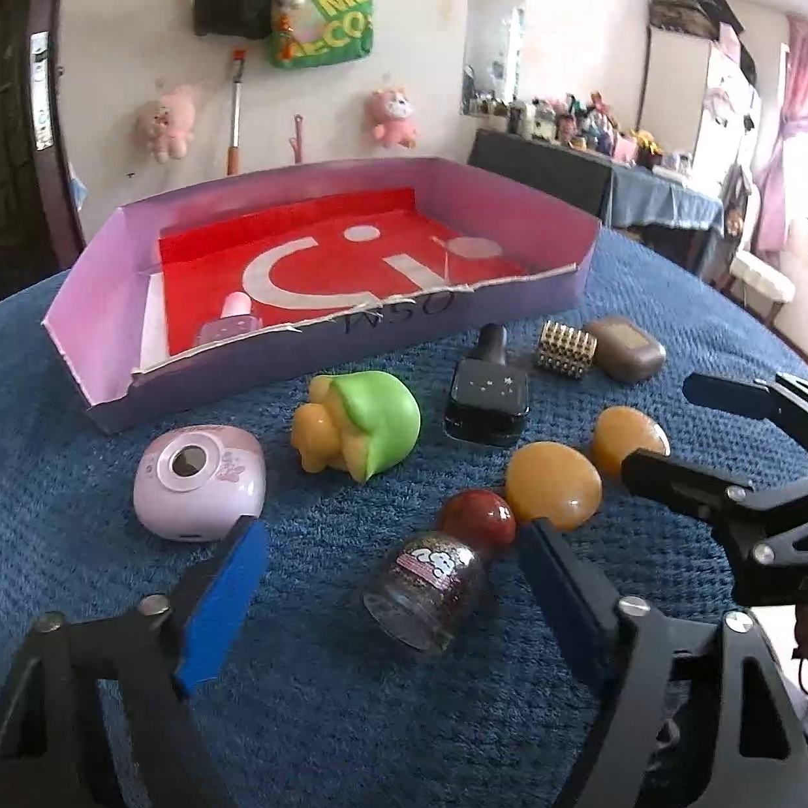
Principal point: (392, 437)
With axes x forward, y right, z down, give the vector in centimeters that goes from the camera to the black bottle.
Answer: [15.7, 3.8, -0.2]
